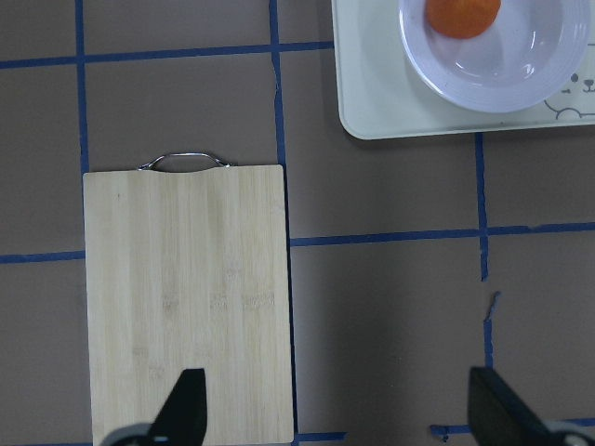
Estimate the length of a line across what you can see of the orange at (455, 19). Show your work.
Physical size ≈ 7.3 cm
Opposite edges: (427, 19), (495, 19)
Size in pixels = 495 − 427 = 68 px
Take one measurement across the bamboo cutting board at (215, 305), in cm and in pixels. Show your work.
Physical size ≈ 24.3 cm
Opposite edges: (87, 311), (287, 303)
Size in pixels = √((287 − 87)² + (311 − 303)²) = 200 px
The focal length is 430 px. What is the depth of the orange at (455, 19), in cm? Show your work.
Distance from the camera = focal length × physical size / size in pixels = 430 × 7.3 / 68 = 46.2 cm
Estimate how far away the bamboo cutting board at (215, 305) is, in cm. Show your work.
Distance from the camera = focal length × physical size / size in pixels = 430 × 24.3 / 200 = 52.2 cm
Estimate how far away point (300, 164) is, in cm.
52.6
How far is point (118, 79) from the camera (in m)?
0.528
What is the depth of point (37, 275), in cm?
52.9
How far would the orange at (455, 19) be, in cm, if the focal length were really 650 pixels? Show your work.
Distance from the camera = focal length × physical size / size in pixels = 650 × 7.3 / 68 = 69.8 cm
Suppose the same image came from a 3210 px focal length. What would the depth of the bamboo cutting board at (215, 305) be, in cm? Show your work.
Distance from the camera = focal length × physical size / size in pixels = 3210 × 24.3 / 200 = 390.0 cm
